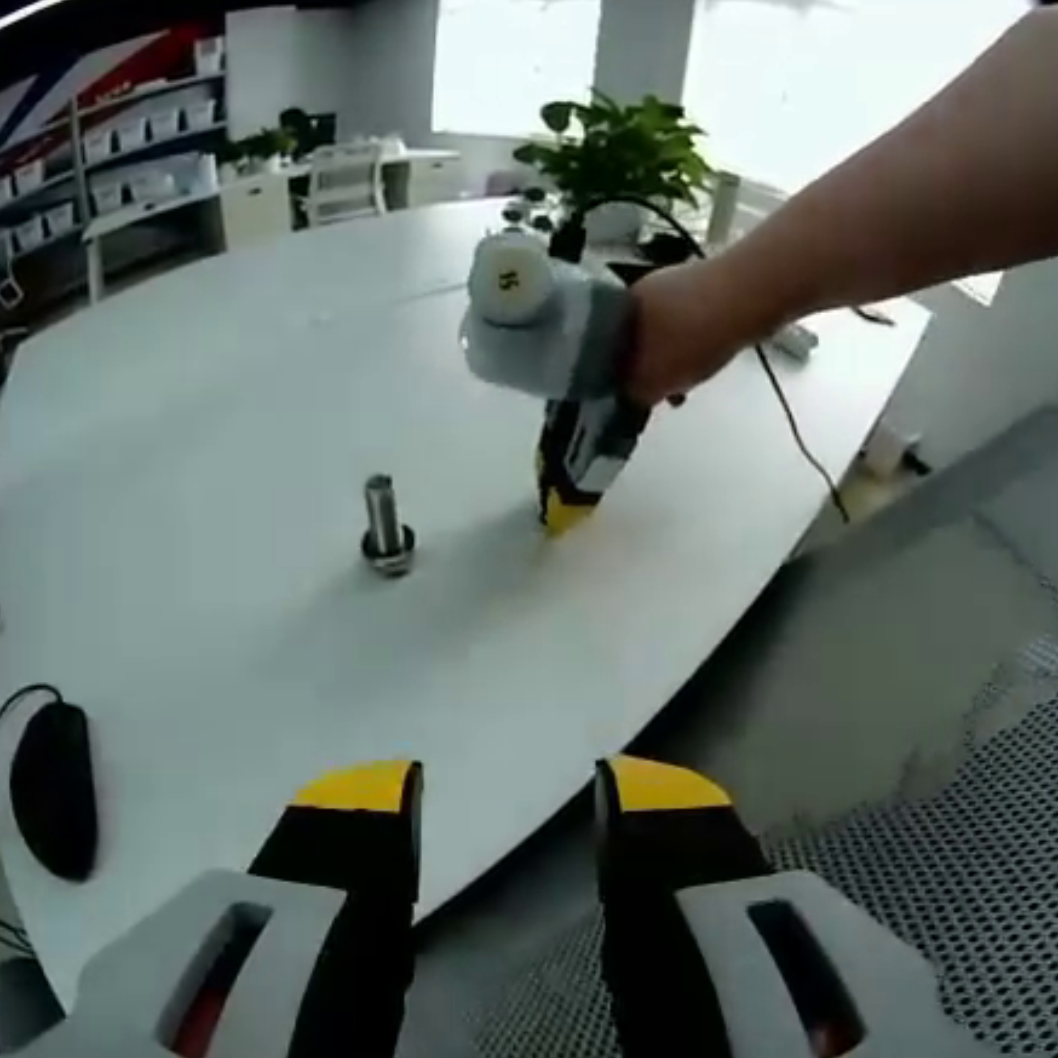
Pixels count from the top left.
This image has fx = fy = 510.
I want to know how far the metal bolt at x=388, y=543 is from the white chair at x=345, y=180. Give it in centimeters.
297.4 cm.
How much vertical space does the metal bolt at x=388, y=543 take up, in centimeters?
6.6 cm.
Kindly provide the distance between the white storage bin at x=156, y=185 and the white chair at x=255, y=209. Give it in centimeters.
78.0 cm.
